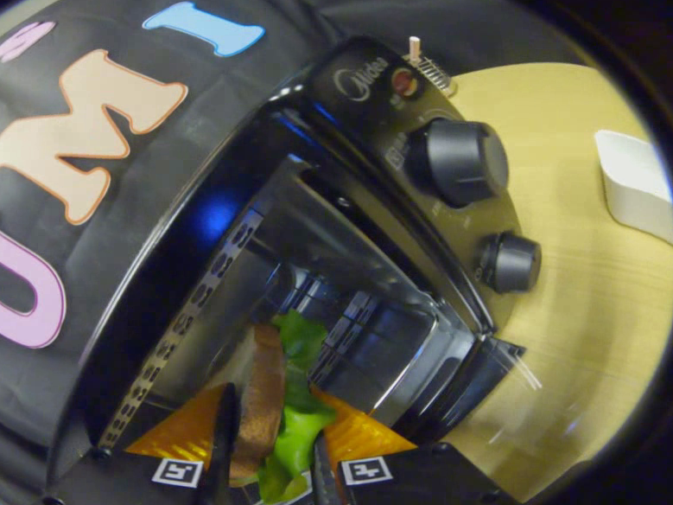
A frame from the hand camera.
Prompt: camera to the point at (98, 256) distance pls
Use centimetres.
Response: Its depth is about 37.8 centimeters.

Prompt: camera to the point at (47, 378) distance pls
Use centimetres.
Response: Its depth is about 31.3 centimeters.

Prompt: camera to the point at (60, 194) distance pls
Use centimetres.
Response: Its depth is about 31.0 centimeters.

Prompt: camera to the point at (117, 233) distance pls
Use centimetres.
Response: Its depth is about 39.3 centimeters.

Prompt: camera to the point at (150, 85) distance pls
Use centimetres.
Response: Its depth is about 36.6 centimeters.

